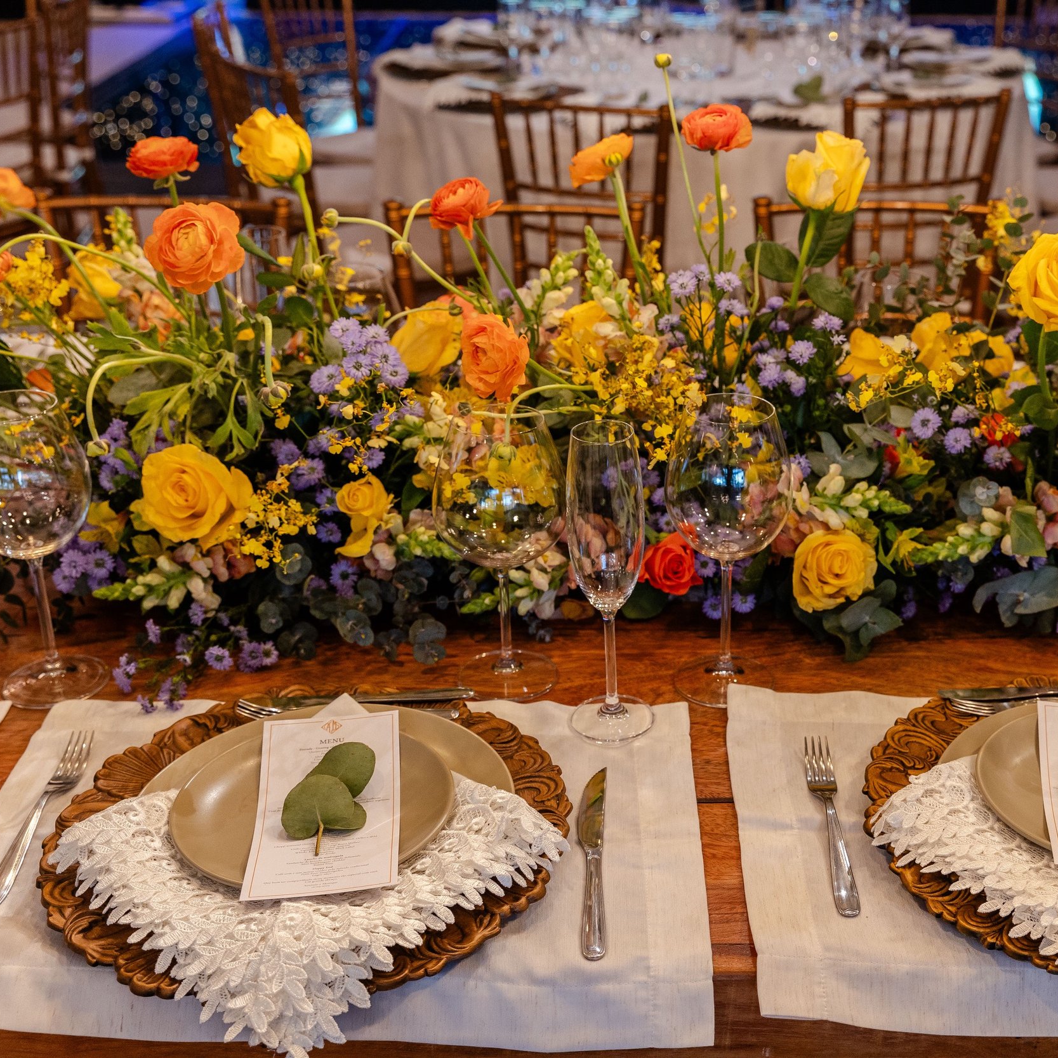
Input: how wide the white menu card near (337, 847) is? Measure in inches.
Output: 3.7 in
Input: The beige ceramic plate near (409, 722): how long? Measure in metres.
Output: 0.242 m
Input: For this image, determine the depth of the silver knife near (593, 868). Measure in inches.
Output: 52.3 in
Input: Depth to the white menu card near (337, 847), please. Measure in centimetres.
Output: 128.6 cm
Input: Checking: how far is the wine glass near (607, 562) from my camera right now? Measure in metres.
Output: 1.409 m
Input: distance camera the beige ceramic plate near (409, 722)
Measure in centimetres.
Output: 143.0 cm
